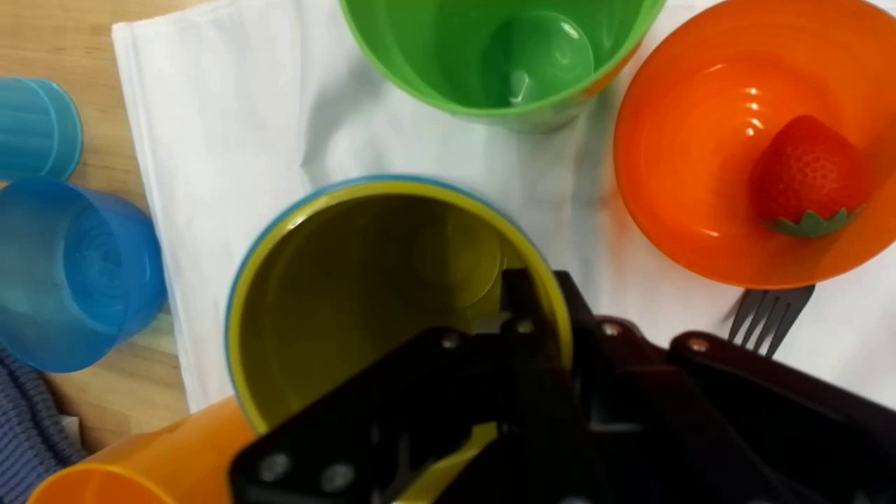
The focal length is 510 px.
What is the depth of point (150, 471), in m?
0.176
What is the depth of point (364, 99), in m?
0.289
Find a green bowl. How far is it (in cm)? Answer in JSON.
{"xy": [508, 61], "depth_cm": 27.0}
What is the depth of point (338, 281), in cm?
19.6
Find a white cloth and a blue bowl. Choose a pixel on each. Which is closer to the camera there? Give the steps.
White cloth: pixel (269, 116), depth ≈ 30.6 cm
Blue bowl: pixel (82, 278), depth ≈ 35.5 cm
Comparison: 30.6 < 35.5
Closer to the camera: white cloth
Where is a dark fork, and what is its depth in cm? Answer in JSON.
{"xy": [775, 306], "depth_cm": 25.3}
